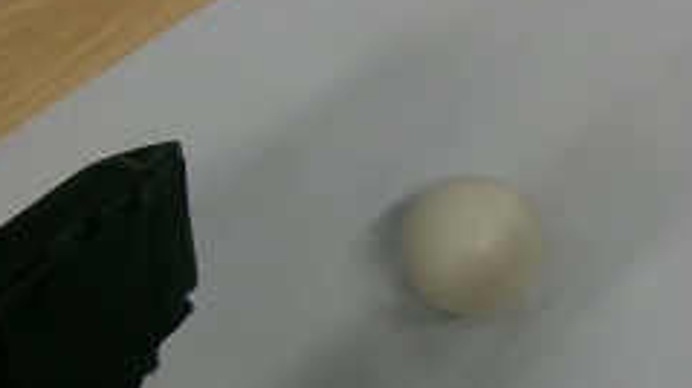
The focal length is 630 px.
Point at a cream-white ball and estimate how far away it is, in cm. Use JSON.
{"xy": [470, 227], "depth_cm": 16.8}
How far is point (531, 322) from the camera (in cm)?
19.3
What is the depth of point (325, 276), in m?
0.20
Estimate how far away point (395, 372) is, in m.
0.19
